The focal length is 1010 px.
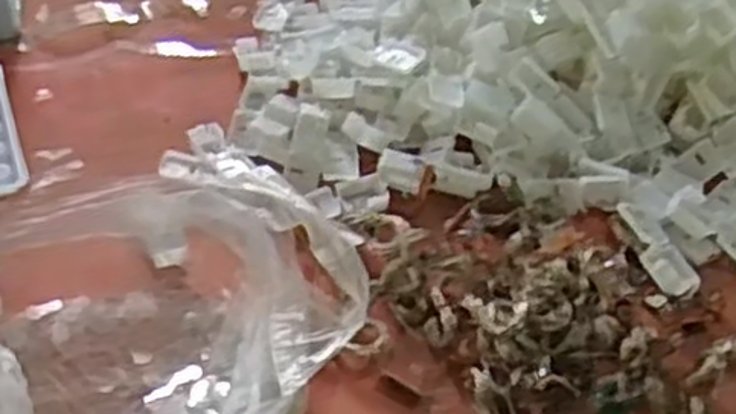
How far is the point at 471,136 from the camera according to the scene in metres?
0.568

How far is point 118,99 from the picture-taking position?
58.6 cm

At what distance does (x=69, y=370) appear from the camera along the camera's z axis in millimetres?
454

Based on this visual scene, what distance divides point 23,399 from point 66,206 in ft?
0.354

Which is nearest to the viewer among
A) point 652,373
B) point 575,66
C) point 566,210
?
point 652,373

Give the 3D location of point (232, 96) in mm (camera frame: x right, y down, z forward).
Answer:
(-79, -65, 591)

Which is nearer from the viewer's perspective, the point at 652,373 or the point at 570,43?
the point at 652,373

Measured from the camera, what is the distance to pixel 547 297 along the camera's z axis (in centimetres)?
47.8

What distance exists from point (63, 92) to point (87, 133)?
1.54 inches

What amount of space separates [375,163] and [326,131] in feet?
0.107

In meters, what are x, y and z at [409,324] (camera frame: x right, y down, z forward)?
(0.020, 0.057, 0.492)

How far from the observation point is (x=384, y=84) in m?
0.582

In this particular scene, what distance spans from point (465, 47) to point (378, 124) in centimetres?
6.6

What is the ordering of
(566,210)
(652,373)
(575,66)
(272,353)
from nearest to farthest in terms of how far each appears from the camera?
(272,353)
(652,373)
(566,210)
(575,66)

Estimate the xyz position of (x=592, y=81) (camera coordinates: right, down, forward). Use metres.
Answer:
(0.126, -0.071, 0.592)

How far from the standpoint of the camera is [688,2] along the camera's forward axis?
0.589 meters

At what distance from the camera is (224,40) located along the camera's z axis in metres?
0.622

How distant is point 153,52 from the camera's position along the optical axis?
61.6 centimetres

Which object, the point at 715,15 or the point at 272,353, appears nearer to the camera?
the point at 272,353

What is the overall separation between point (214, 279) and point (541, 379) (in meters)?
0.164

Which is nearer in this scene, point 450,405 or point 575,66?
point 450,405

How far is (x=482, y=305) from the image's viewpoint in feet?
1.548

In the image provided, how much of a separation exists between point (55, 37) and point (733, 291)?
418mm
